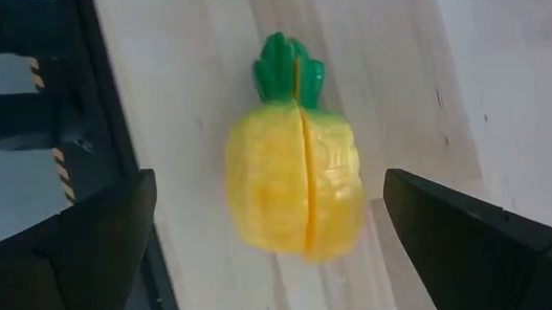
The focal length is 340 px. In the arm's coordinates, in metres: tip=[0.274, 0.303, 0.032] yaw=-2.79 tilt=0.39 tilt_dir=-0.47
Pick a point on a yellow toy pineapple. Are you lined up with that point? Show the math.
Yellow toy pineapple: at (293, 186)
Going straight down, the gripper lands at: (283, 180)
Gap right in the image ≈ 0.003 m
Gap up in the image ≈ -0.002 m
Image right, in the arm's axes = (cos(yaw), sin(yaw)) = (cos(-2.79), sin(-2.79)) = (-0.939, -0.344)
Image up, in the arm's axes = (-sin(yaw), cos(yaw)) = (0.344, -0.939)
Move = gap right * image right + gap up * image up = 0.003 * (-0.939, -0.344) + (-0.002) * (0.344, -0.939) = (-0.004, 0.001) m
Target = tip + move = (0.274, 0.303) + (-0.004, 0.001) = (0.270, 0.304) m
Distance to move = sqrt((-0.004)^2 + 0.001^2) = 0.004 m
Lined up (within 0.02 m)? 0.004 < 0.02, so yes
